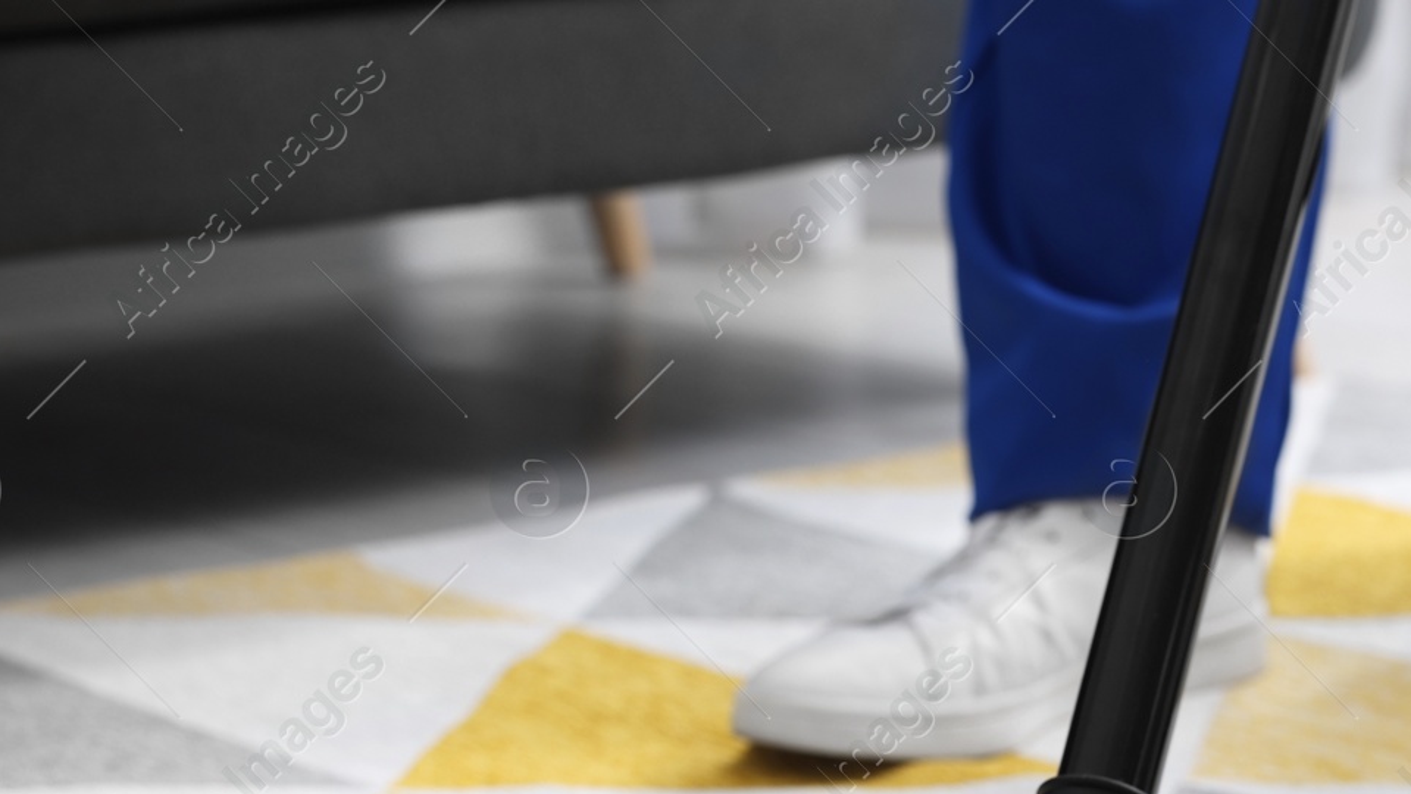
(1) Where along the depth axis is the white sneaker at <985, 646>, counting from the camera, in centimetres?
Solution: Roughly 145.9 centimetres.
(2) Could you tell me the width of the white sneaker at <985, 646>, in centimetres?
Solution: Roughly 9.8 centimetres.
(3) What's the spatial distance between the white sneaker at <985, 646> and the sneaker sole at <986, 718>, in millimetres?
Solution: Roughly 35 millimetres.
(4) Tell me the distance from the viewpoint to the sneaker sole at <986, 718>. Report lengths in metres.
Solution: Roughly 1.447 metres.
